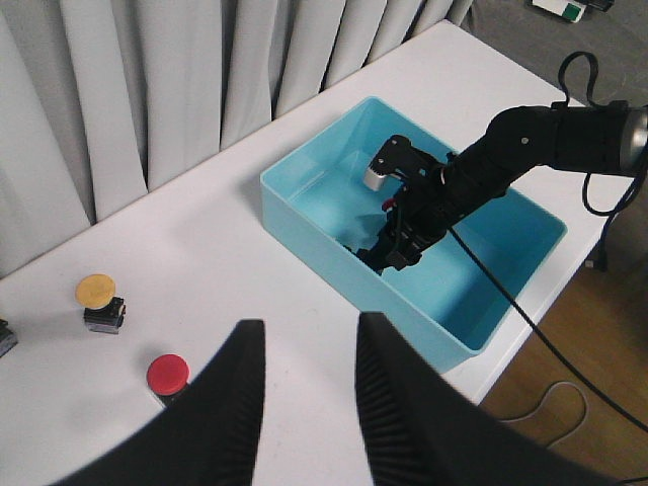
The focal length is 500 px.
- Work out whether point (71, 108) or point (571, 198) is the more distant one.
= point (571, 198)
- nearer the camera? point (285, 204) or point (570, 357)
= point (285, 204)
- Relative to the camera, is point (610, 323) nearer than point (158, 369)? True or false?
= false
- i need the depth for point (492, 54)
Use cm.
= 101.3
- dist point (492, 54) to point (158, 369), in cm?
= 87.5
